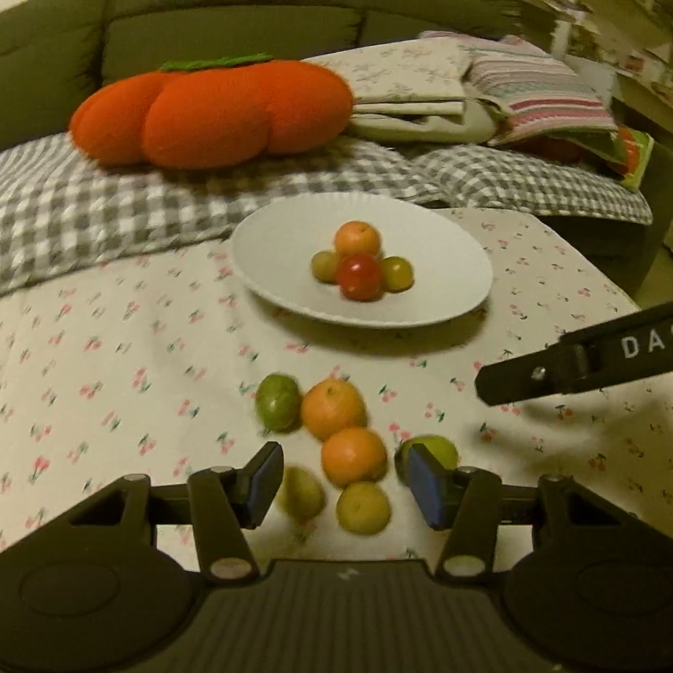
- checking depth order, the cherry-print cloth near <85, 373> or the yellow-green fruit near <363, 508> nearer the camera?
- the yellow-green fruit
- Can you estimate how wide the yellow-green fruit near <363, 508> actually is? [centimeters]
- about 2.7 cm
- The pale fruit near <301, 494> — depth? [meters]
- about 0.182 m
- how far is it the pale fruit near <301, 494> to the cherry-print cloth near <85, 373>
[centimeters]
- about 17.8 cm
